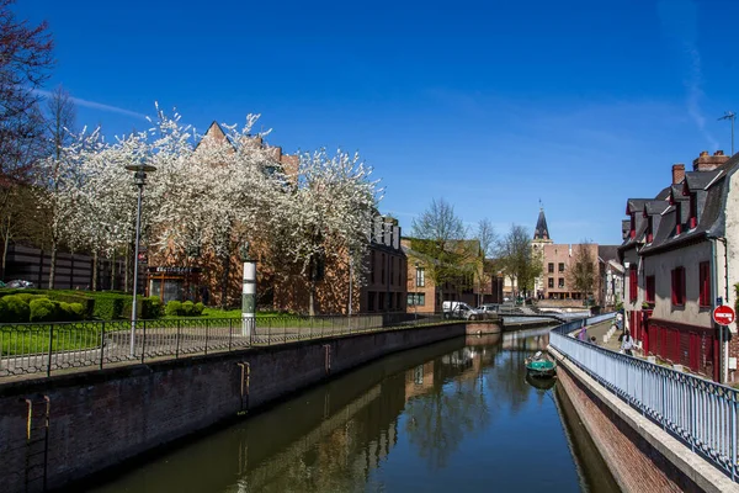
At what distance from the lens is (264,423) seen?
2012 centimetres

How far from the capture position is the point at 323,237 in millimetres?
41469

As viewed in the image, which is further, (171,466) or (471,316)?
(471,316)

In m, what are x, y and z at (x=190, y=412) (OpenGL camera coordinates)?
(-4.89, -4.52, -16.92)

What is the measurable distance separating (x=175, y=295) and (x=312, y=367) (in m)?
16.0

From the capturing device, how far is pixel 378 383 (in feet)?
101

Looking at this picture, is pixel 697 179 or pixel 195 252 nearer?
pixel 697 179

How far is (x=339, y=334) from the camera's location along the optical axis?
106ft

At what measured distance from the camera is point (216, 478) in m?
14.5

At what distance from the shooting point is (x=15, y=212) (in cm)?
3897

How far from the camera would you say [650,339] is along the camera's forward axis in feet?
91.2

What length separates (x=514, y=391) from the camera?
30031 millimetres

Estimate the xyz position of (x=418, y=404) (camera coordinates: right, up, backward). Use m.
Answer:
(2.03, -6.60, -25.91)

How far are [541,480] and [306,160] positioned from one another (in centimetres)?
3170

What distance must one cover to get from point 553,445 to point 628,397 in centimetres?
658

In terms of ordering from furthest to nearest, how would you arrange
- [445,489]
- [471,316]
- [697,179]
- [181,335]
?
[471,316]
[697,179]
[181,335]
[445,489]

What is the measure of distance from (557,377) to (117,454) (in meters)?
25.5

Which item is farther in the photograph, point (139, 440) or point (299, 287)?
point (299, 287)

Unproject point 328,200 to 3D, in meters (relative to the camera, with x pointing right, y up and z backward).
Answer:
(-2.75, 3.07, -41.31)

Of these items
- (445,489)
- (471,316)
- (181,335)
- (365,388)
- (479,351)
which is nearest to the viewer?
(445,489)

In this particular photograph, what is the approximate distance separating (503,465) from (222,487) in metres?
7.41

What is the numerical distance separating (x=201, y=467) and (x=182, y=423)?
181cm

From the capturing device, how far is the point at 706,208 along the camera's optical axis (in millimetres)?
20500
